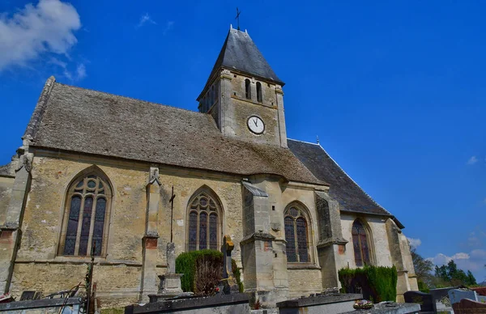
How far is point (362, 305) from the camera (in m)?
6.77
